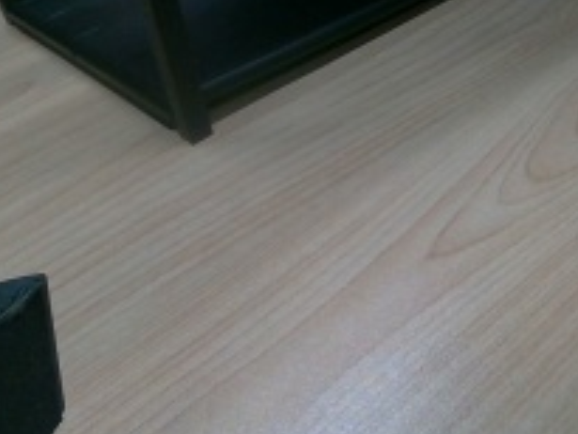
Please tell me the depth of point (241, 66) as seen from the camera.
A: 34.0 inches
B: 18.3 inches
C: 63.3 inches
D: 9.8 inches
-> D
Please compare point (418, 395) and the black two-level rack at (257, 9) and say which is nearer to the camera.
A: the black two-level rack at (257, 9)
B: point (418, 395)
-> B
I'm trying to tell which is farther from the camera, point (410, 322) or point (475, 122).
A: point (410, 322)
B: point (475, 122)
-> B
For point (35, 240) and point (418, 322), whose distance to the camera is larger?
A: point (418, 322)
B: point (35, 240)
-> B
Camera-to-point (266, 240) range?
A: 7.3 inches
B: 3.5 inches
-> A
